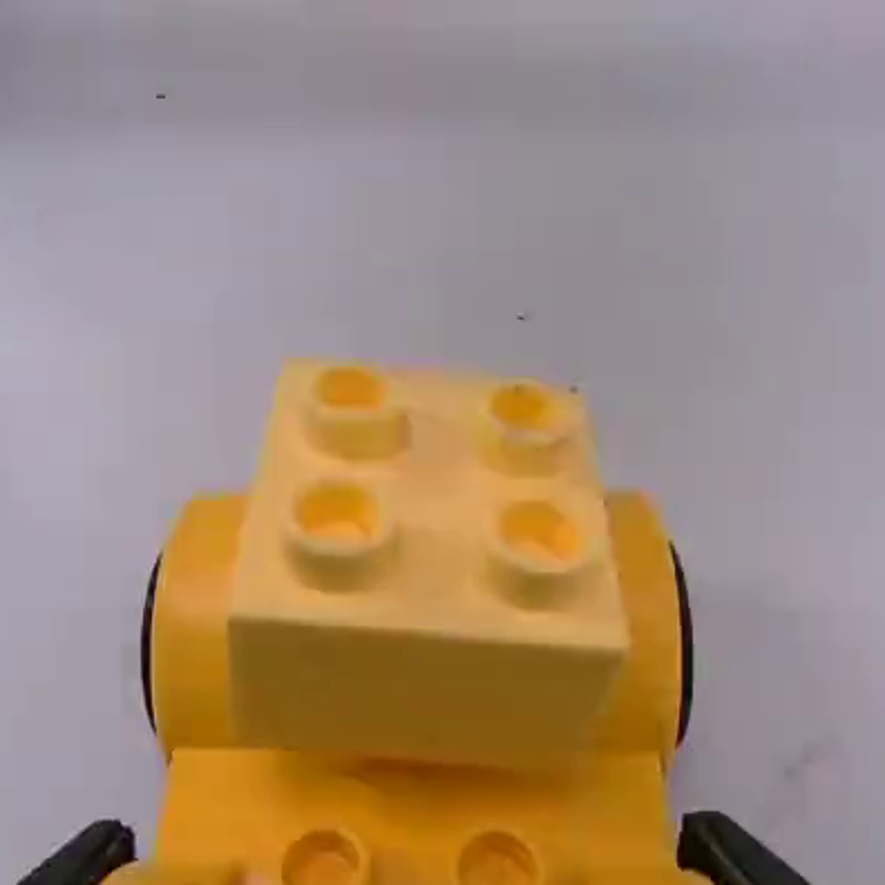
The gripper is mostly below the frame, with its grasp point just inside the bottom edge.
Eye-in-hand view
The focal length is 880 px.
Next target the block located at 423,593: what gripper-frame move gets the fingertips there?
0.0 centimetres right / 3.8 centimetres up / 0.7 centimetres back.
